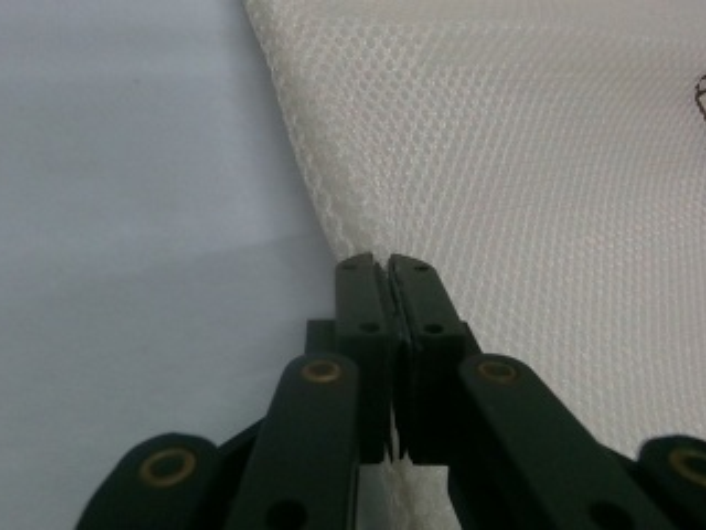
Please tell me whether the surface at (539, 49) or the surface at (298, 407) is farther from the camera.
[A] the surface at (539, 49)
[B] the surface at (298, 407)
A

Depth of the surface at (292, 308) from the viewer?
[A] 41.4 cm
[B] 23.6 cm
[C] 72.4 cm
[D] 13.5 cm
D

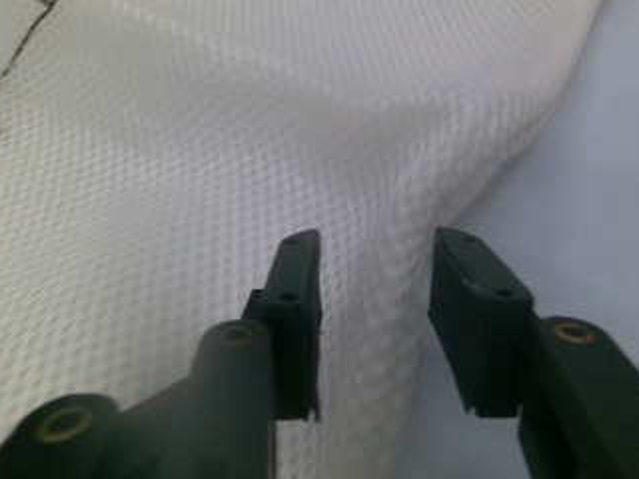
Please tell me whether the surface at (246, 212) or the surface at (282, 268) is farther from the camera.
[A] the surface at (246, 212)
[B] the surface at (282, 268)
A

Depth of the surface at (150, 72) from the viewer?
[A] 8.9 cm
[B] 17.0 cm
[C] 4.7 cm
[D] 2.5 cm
B

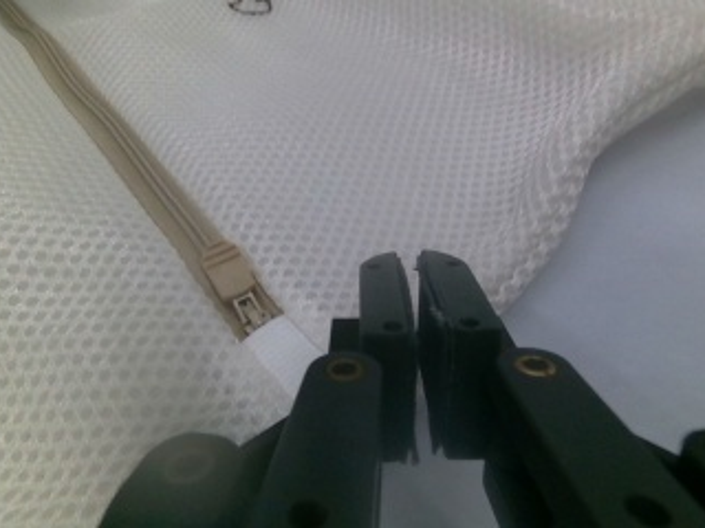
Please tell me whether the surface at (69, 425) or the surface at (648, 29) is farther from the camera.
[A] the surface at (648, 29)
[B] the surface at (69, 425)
A

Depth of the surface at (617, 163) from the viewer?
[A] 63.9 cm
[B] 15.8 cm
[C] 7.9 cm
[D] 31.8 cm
B

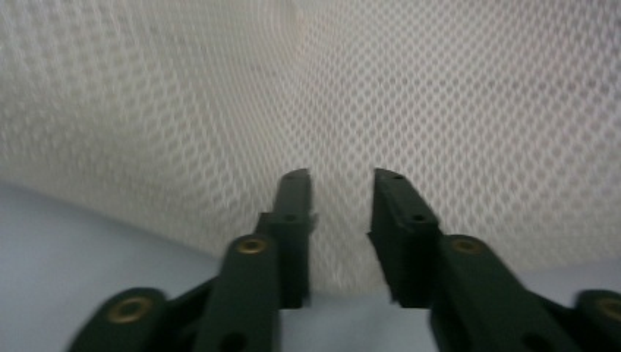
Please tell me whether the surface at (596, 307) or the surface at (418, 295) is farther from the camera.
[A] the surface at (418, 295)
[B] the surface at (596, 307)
A

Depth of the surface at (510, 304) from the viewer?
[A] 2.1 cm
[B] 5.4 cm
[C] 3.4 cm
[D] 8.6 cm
B

